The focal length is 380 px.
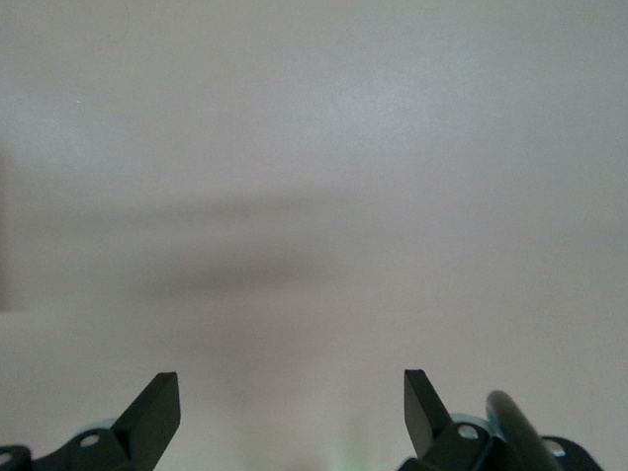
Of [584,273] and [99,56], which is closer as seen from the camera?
[99,56]

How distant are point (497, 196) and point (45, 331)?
72.2 cm

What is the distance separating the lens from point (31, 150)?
0.548 m

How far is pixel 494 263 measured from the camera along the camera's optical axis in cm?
56.4

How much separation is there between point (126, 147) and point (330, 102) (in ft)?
0.973

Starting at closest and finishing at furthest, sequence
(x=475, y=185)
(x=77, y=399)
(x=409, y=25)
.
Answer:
(x=409, y=25), (x=475, y=185), (x=77, y=399)

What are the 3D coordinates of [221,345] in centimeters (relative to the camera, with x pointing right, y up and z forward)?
(-14.6, -17.3, 60.2)

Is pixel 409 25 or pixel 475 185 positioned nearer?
pixel 409 25

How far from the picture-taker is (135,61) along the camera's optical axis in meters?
0.520

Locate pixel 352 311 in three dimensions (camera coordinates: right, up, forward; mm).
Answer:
(59, -117, 585)

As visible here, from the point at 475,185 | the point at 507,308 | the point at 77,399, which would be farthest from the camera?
the point at 77,399

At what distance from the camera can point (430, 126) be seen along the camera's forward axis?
528mm

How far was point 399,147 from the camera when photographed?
0.535m

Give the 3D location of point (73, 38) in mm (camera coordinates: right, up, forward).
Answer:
(-325, 267, 516)

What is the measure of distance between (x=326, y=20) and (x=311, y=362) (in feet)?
1.633

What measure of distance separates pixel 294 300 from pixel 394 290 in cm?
15.2

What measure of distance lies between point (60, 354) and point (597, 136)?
871 millimetres

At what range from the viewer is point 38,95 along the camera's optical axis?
53.2 cm

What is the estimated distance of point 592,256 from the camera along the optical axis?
55.8cm

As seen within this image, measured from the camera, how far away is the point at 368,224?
558 mm

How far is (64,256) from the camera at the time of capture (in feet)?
1.898

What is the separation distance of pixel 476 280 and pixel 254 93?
1.380 ft
